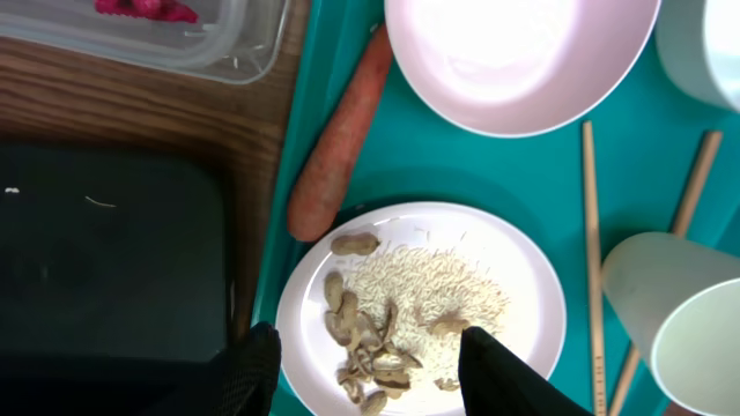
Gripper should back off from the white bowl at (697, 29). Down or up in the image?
down
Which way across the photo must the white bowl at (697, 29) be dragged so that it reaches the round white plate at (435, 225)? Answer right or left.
left
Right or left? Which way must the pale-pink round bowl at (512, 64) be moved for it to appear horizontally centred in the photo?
left
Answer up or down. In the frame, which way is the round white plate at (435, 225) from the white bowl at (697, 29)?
down
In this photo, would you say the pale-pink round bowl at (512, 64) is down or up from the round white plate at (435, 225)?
up
